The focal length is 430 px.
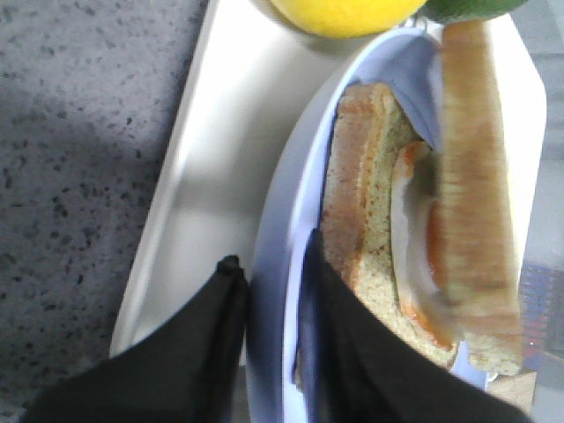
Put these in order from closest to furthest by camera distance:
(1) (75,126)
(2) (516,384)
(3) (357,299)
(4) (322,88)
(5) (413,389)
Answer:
1. (5) (413,389)
2. (3) (357,299)
3. (1) (75,126)
4. (4) (322,88)
5. (2) (516,384)

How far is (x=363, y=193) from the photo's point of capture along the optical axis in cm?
15.4

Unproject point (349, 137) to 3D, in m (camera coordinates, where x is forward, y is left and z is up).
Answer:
(0.156, -0.024, 0.020)

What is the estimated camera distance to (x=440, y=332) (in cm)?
18.2

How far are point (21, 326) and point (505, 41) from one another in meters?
0.371

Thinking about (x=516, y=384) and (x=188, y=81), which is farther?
(x=516, y=384)

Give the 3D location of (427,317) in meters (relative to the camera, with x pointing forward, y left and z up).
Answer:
(0.176, -0.059, -0.051)

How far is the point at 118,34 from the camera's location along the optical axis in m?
0.128

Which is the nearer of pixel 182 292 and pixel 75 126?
pixel 75 126

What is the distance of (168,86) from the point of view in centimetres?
14.1

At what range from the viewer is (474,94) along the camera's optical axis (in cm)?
14.9

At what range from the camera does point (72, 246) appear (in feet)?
0.405

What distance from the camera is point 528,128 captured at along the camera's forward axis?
40.7cm

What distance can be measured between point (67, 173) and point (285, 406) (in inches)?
3.86

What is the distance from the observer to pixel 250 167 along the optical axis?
168 mm

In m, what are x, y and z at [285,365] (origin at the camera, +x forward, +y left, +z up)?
(0.137, -0.001, -0.055)

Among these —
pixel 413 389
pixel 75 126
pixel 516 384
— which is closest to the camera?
pixel 413 389

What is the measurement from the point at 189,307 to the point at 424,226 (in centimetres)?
10.8

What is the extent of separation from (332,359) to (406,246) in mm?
91

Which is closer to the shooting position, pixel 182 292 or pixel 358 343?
pixel 358 343

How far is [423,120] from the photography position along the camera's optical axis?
0.181m

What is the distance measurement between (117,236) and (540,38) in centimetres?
48.0
